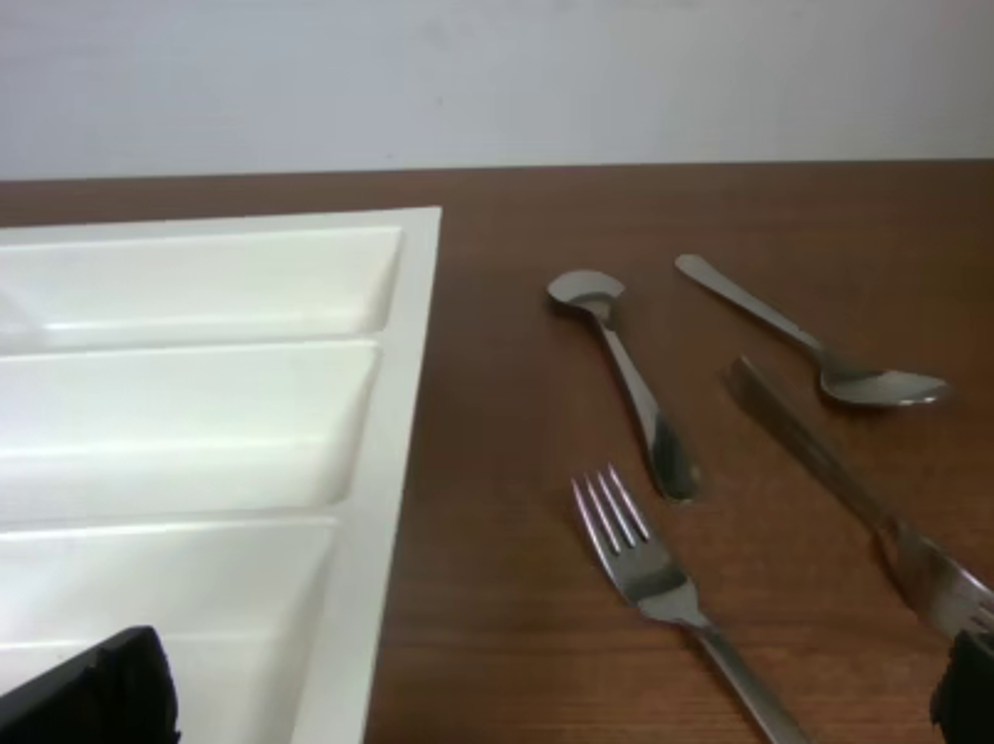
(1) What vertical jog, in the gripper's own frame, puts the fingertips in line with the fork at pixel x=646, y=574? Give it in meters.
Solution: down: 0.118
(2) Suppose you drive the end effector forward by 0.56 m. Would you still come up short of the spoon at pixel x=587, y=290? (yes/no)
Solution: No
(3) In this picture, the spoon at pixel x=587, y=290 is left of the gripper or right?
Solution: right
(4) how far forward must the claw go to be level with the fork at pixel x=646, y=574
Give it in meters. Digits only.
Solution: 0.168
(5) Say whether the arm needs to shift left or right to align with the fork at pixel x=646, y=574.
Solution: right
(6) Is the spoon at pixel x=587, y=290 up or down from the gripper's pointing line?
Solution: down
